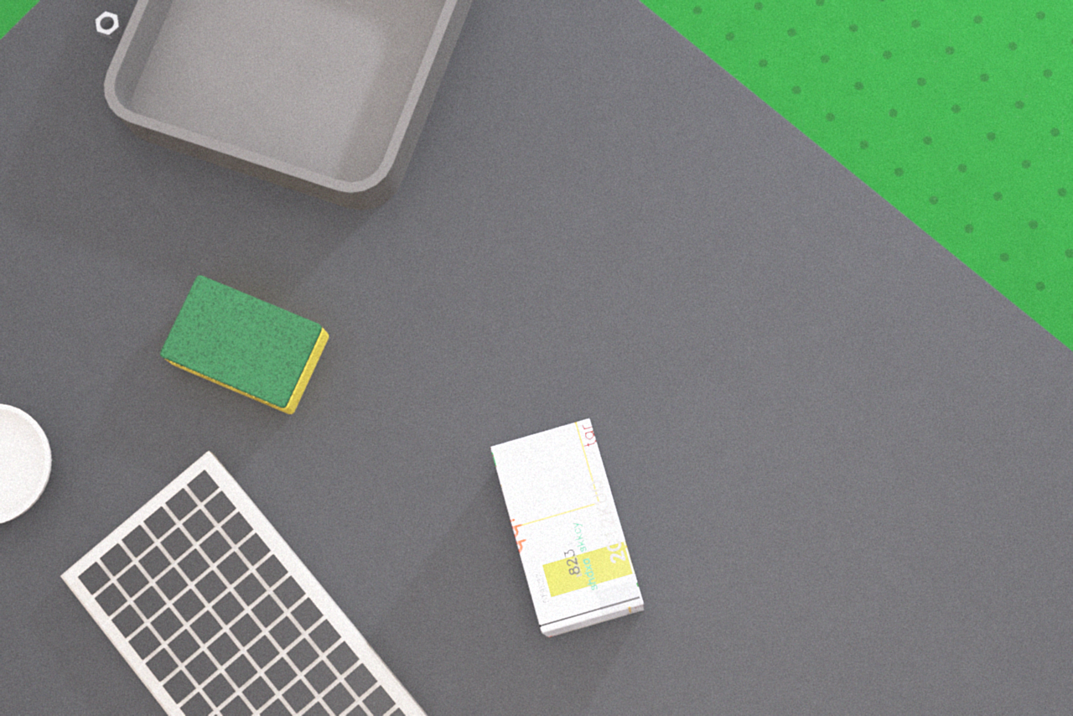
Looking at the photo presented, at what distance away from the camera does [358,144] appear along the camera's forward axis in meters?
1.139

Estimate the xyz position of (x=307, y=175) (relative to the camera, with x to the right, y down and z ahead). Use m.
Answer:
(-0.158, -0.126, 1.097)

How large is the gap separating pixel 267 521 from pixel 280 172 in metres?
0.241

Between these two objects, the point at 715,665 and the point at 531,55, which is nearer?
the point at 715,665

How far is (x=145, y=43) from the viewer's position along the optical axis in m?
1.152

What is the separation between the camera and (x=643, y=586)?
1062mm

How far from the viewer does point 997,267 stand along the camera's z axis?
2012 millimetres

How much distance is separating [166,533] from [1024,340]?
59.8 centimetres

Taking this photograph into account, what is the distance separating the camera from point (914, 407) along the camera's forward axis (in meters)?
1.075

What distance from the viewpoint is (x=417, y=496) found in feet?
3.560

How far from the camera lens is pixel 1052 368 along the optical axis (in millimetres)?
1074

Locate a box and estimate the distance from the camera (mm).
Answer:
(567,528), 1004 mm

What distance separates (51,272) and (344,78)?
252mm

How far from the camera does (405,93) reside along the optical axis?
1145 millimetres

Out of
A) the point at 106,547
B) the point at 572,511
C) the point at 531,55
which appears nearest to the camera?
the point at 572,511

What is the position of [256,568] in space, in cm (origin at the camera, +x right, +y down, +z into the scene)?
(-18.8, 14.1, 106.5)

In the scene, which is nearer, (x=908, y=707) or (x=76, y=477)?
(x=908, y=707)

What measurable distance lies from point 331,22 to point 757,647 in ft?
1.769
